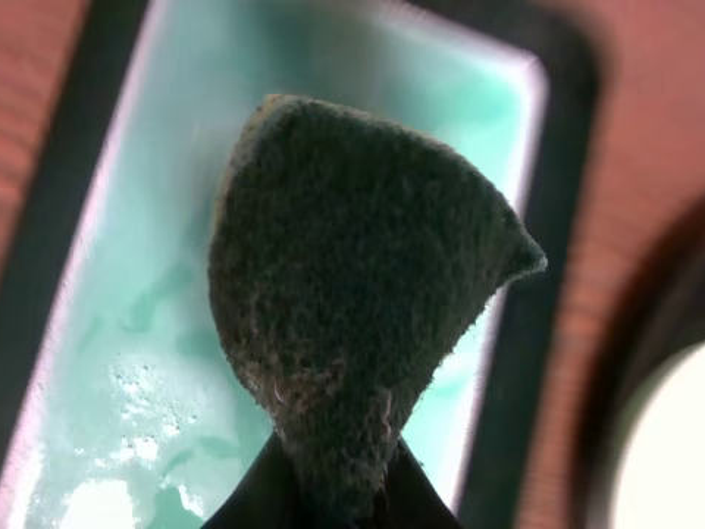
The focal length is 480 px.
Input: From where this photo was taken, how far away is the spot at [438, 91]?
A. 6 inches
B. 12 inches
C. 8 inches
Output: C
Input: Could you tell me how far apart the spot at [175, 227] and the spot at [78, 63] really are?
A. 2 inches
B. 3 inches
C. 5 inches
Output: B
Input: Could you check which is nearer to the camera, the spot at [611, 252] or the spot at [175, 227]?
A. the spot at [175, 227]
B. the spot at [611, 252]
Output: A
Input: Estimate how far from the lens the spot at [696, 99] is.
A. 20 inches
B. 10 inches
C. 39 inches
D. 78 inches
Output: B
Input: dist the spot at [438, 91] to the spot at [5, 181]?
A. 7 inches
B. 11 inches
Output: A
Input: Work out how far the spot at [78, 63] is from the camera's viewpoint.
A. 7 inches
B. 12 inches
Output: A
